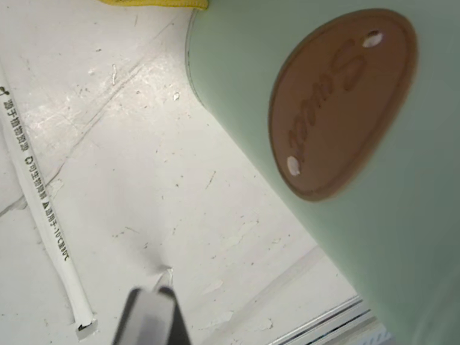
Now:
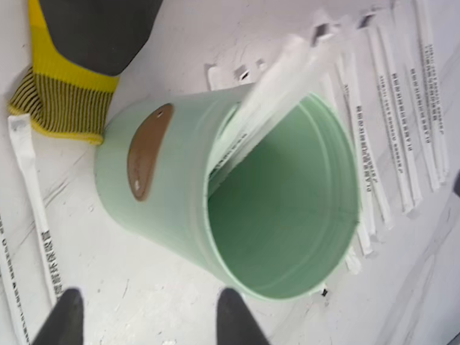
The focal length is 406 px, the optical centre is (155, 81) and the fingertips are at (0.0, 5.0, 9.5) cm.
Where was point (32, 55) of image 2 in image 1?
out of view
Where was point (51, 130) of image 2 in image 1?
out of view
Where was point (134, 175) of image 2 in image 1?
[288, 144]
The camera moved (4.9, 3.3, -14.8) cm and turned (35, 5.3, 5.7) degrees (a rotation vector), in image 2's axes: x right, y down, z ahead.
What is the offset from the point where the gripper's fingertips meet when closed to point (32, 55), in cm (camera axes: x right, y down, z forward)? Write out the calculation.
In image 1: out of view, so can't triangulate
Depth by eye ≈ 29.8 cm
Right of the camera = (x - centre x) * depth / focal length = (32 - 155) * 29.8 / 406 = -9.0 cm
Down from the camera = (y - centre y) * depth / focal length = (55 - 81) * 29.8 / 406 = -1.9 cm
Offset = (right, down, depth) - fingertips = (-9.0, -1.9, 29.8) - (0.0, 5.0, 9.5) = (-9.0, -6.9, 20.3) cm
Would the fingertips close on that exact spot? no
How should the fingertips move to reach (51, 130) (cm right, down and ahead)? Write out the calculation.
In image 1: out of view, so can't triangulate
Depth by eye ≈ 29.1 cm
Right of the camera ≈ -7.4 cm
Down from the camera ≈ 3.3 cm
Offset = (right, down, depth) - fingertips = (-7.4, 3.3, 29.1) - (0.0, 5.0, 9.5) = (-7.4, -1.7, 19.6) cm
Would the fingertips close on that exact spot? no
